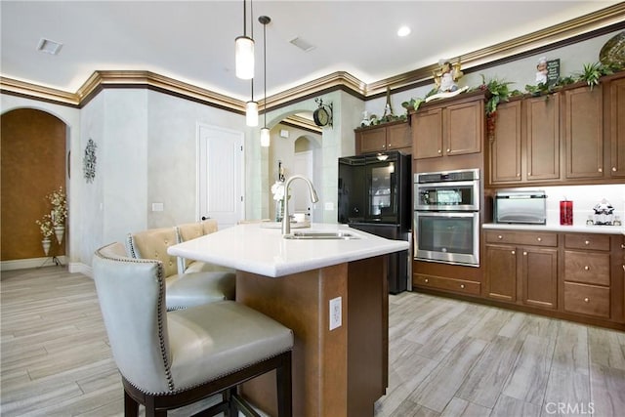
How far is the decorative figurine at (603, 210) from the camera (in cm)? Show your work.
Endpoints: (603, 198), (603, 225)
Actual size ≈ 27.0 cm
Size in the image = 225 − 198 = 27 px
Focal length ≈ 310 px
Distance from the camera = focal length × actual size ÷ size in the image = 310 × 27.0 ÷ 27 = 310.0 cm
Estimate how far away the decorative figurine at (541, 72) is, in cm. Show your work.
Endpoints: (542, 57), (540, 83)
Actual size ≈ 28.2 cm
Size in the image = √((542 − 540)² + (83 − 57)²) = 26 px
Distance from the camera = focal length × actual size ÷ size in the image = 310 × 28.2 ÷ 26 = 336.2 cm
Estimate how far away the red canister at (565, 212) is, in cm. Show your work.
Endpoints: (566, 200), (566, 225)
Actual size ≈ 28.0 cm
Size in the image = 225 − 200 = 25 px
Distance from the camera = focal length × actual size ÷ size in the image = 310 × 28.0 ÷ 25 = 347.2 cm
